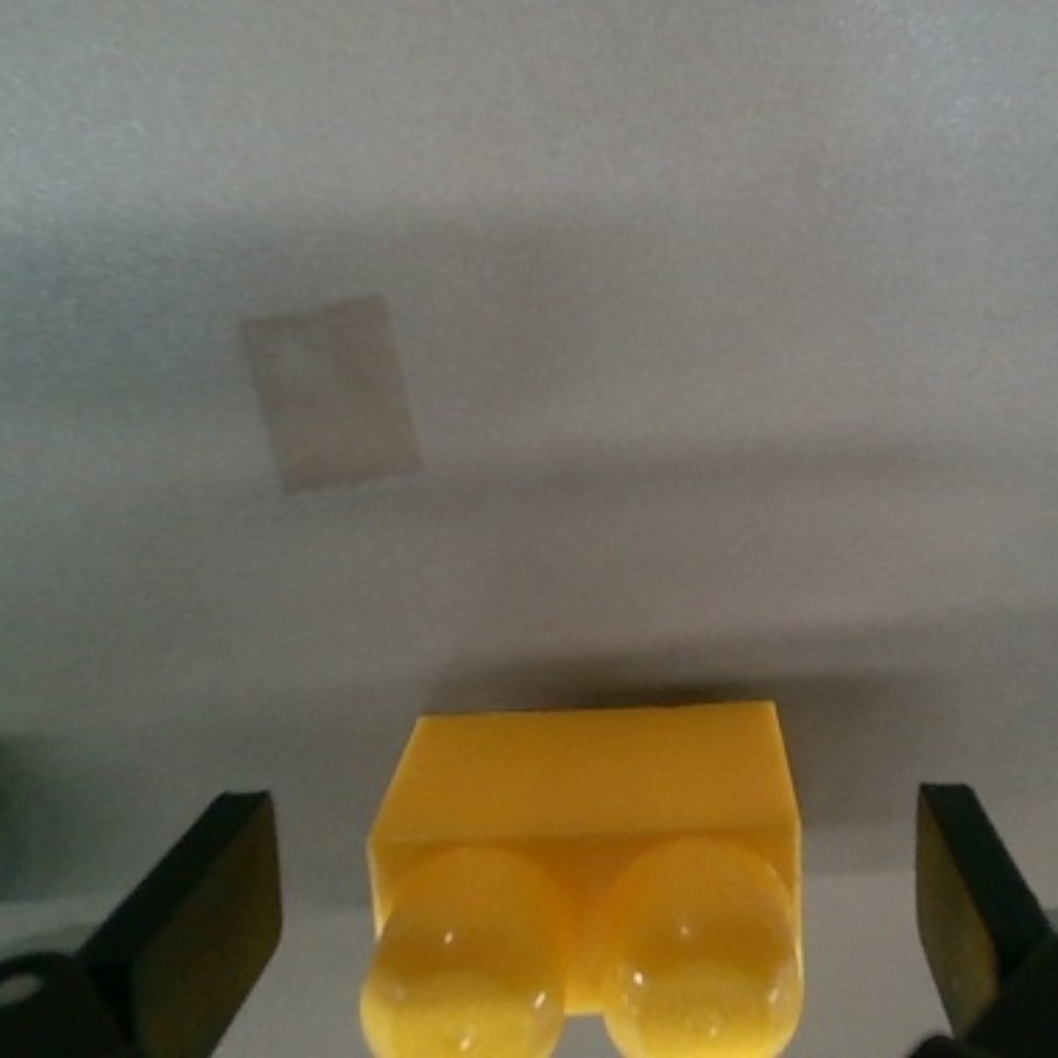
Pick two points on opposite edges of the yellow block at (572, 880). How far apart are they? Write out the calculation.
Actual span ≈ 6.2 cm
Edge pixels: (372, 880), (799, 880)
Span in the image = 799 − 372 = 427 px
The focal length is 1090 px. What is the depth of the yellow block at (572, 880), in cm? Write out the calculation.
Distance = focal length × actual span / span in the image = 1090 × 6.2 / 427 = 15.8 cm
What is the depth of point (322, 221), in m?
0.172
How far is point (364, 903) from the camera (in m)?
0.196
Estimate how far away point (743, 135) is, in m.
0.172
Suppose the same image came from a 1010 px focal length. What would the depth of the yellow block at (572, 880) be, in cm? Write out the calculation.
Distance = focal length × actual span / span in the image = 1010 × 6.2 / 427 = 14.7 cm
